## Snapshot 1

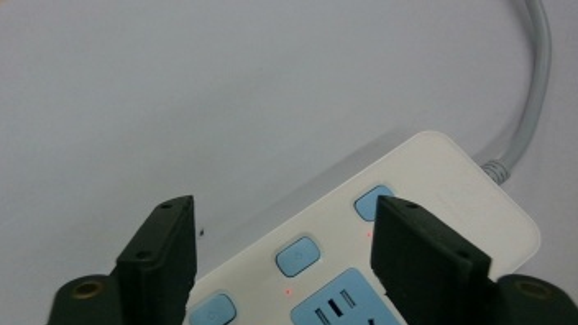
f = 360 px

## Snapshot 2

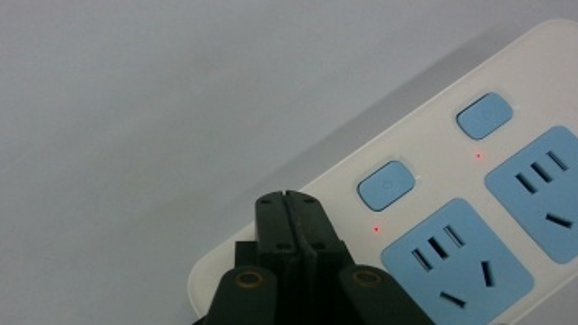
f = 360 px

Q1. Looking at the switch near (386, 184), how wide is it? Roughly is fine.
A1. 11 millimetres

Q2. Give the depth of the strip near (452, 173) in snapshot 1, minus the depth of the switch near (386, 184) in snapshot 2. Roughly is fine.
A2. 43 millimetres

